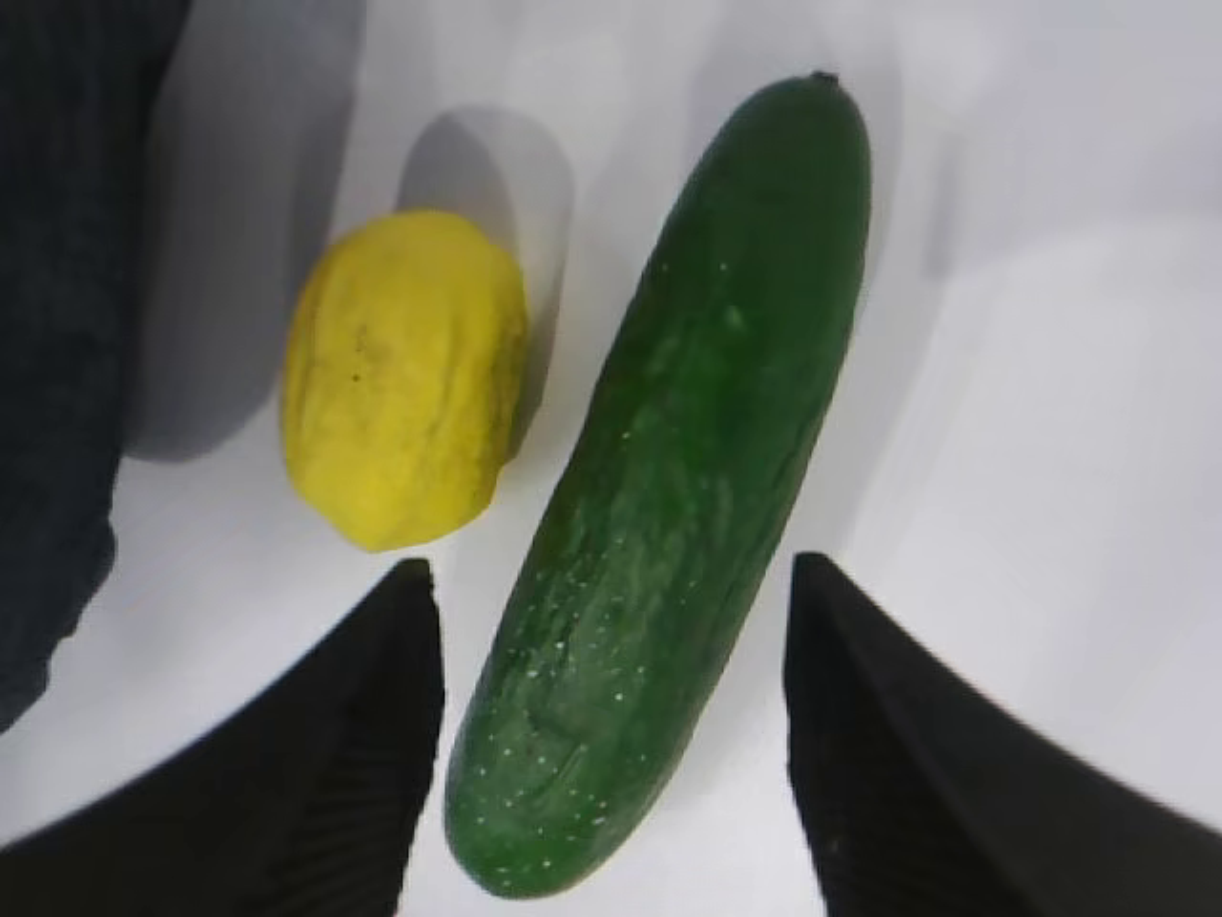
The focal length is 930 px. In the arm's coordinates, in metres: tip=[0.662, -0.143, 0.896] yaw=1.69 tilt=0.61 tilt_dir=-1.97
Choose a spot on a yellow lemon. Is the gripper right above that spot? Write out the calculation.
Yellow lemon: at (405, 373)
Spot straight below the gripper: (849, 476)
Error right in the image: about -0.079 m
Error up in the image: about 0.025 m
Image right, in the arm's axes = (cos(yaw), sin(yaw)) = (cos(1.69), sin(1.69)) = (-0.119, 0.993)
Image up, in the arm's axes = (-sin(yaw), cos(yaw)) = (-0.993, -0.119)
Move = error right * image right + error up * image up = -0.079 * (-0.119, 0.993) + 0.025 * (-0.993, -0.119) = (-0.015, -0.081) m
Goal = tip + move = (0.662, -0.143) + (-0.015, -0.081) = (0.647, -0.224) m
Length of the move = sqrt((-0.015)^2 + (-0.081)^2) = 0.082 m
Lined up (within 0.02 m)? 0.082 >= 0.02, so no
